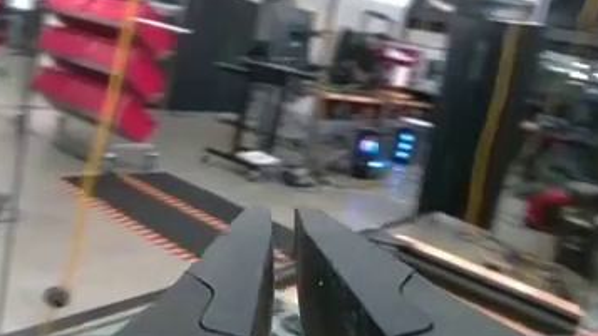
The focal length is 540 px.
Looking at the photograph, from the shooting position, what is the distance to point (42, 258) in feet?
7.611

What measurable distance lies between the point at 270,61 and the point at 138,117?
1287 millimetres

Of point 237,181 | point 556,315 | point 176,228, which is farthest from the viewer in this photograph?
point 237,181

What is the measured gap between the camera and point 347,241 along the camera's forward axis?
0.091m

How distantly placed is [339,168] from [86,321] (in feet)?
10.841

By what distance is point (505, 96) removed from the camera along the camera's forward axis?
12.748ft

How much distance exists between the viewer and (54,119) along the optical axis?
435.9 cm

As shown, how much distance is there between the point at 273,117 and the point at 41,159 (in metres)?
2.044

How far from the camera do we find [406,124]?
506.4 centimetres

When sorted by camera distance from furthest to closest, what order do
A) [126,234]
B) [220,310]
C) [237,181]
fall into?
[237,181], [126,234], [220,310]

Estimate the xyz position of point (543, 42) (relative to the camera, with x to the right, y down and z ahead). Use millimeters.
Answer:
(1579, -824, 3695)

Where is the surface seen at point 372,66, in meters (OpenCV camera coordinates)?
(0.640, -0.916, 4.920)

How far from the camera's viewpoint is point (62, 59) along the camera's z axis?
369.2 centimetres

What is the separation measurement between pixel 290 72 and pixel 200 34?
1.022 metres

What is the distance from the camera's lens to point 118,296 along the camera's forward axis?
218.6 cm

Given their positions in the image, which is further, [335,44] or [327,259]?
[335,44]

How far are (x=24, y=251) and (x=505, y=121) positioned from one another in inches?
124.50

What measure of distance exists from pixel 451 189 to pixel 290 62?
1.665 meters

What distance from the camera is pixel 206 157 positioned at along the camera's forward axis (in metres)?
4.867

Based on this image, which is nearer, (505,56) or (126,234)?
(126,234)

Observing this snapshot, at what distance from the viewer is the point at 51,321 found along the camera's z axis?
74.58 inches

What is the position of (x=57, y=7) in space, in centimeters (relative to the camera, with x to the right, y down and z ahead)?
(-168.7, -112.3, 357.0)

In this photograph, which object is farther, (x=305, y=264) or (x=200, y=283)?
(x=305, y=264)
